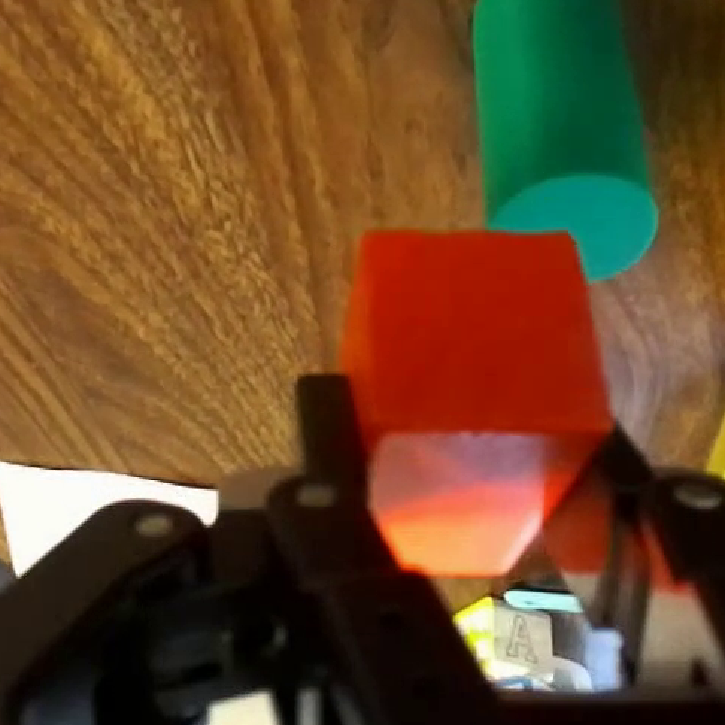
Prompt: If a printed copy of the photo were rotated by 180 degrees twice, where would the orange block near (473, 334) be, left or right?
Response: right

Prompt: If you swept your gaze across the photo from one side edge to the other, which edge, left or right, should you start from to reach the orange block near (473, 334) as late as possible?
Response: left

